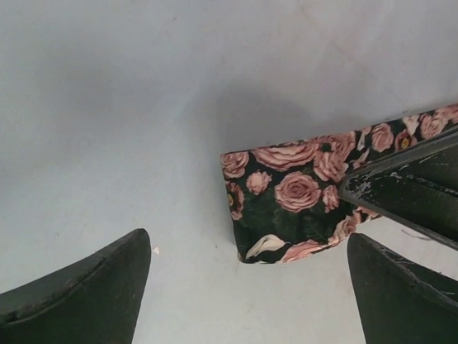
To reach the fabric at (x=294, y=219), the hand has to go right.
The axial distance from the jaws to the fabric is 31 millimetres.
